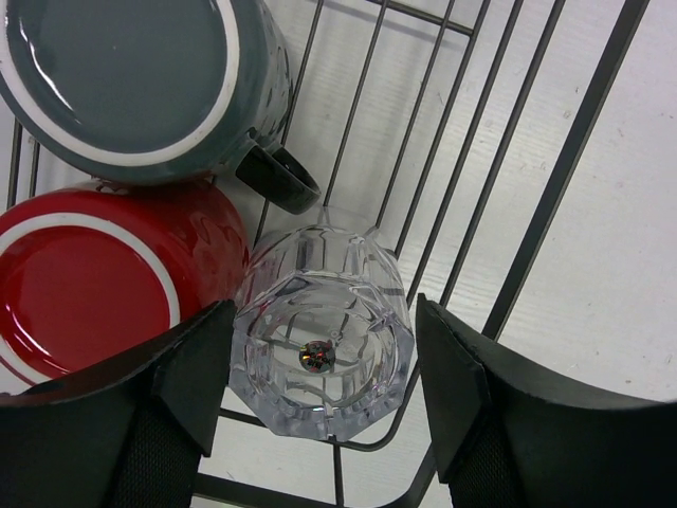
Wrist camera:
Point (402,40) sits 22.0 cm from the camera.
In this image, the depth of point (238,272) is roughly 19.4 cm.
Measured from the camera, point (319,240) is 17.4 cm away.
As the crow flies, point (66,357) to point (492,276) is 22.2 cm.
The distance from the camera to point (111,425) comes out to 6.9 cm.
The 3D distance between point (111,425) and point (319,240) comes to 11.5 cm.
As far as I can tell, point (66,357) is 14.4 cm from the camera.
Looking at point (492,276) and point (93,284), the one further back is point (492,276).
